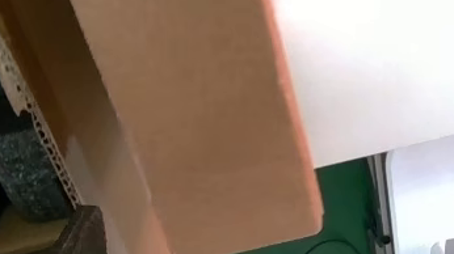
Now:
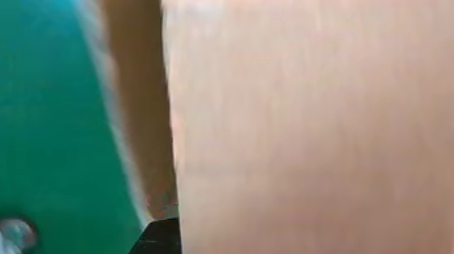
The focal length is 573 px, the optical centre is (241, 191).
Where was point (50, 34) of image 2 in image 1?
out of view
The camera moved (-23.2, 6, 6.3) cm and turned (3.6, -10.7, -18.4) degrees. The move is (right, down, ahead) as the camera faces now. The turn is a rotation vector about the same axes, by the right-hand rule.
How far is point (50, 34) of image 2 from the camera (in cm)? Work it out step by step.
Same point in image 1: out of view, so can't triangulate
Estimated depth: about 134.0 cm
